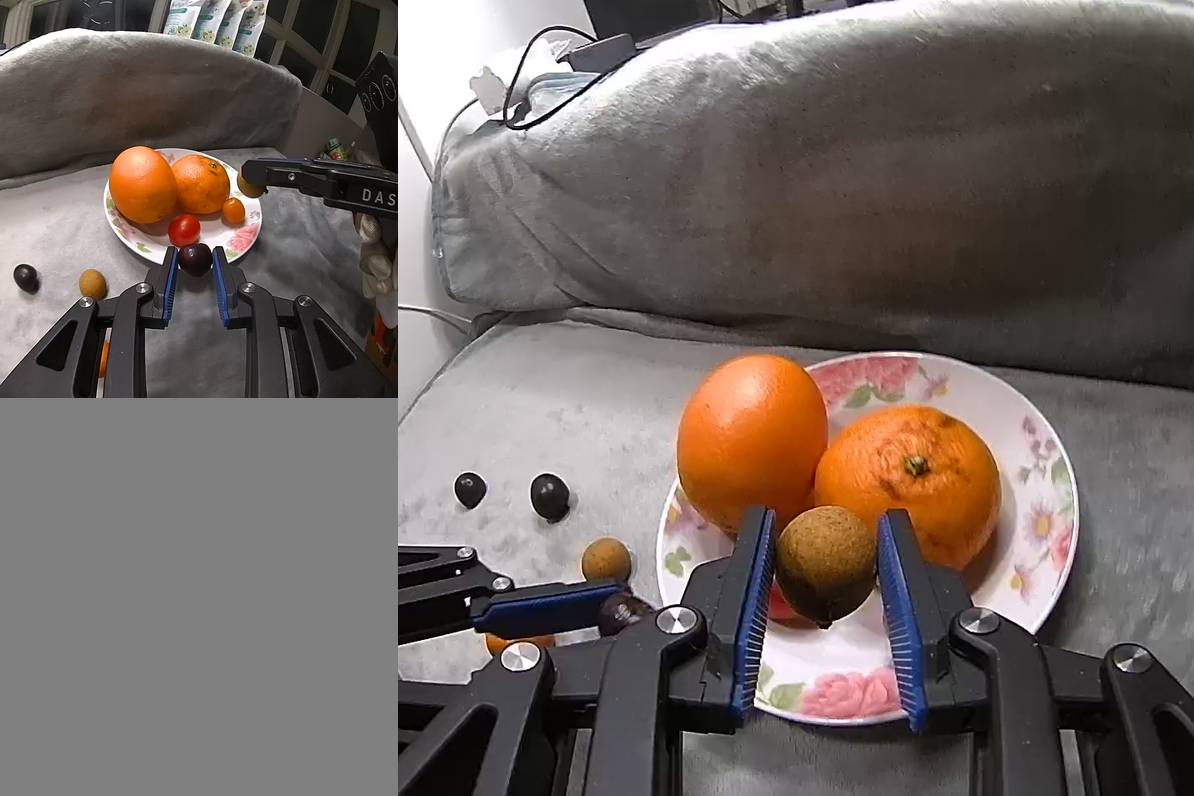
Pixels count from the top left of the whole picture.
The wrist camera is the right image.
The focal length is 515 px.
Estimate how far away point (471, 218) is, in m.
0.42
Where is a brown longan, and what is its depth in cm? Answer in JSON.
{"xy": [824, 572], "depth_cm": 11.9}
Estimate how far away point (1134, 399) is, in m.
0.24
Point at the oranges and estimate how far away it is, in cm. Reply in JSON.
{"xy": [907, 483], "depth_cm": 17.5}
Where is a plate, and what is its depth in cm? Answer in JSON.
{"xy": [1058, 467], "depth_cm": 19.5}
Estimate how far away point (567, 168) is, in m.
0.30
